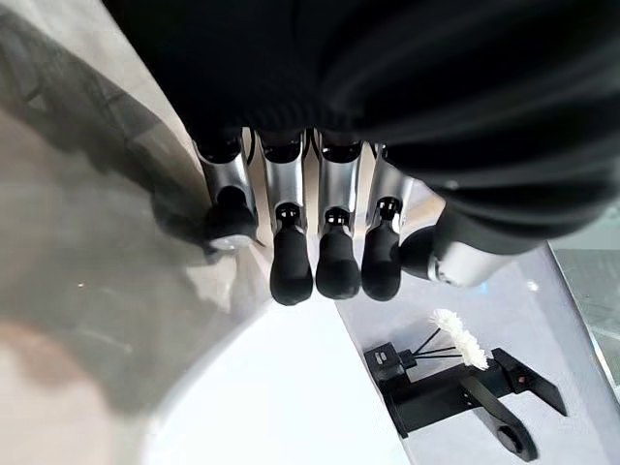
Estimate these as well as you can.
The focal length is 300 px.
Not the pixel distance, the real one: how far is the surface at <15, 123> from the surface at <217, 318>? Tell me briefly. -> Estimated: 0.07 metres.
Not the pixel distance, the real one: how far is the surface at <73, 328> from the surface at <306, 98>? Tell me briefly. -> Estimated: 0.06 metres.
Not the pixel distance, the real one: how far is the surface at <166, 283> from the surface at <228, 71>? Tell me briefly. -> Estimated: 0.05 metres.
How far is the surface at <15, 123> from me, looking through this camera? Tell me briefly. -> The camera is 0.07 metres from the surface at <15, 123>.
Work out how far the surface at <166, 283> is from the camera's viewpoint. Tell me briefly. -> Its depth is about 0.07 metres.
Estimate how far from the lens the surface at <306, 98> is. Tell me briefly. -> It's about 0.06 metres away.
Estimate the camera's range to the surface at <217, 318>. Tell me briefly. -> That's 0.09 metres.
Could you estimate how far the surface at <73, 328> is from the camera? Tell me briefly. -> Its depth is about 0.05 metres.
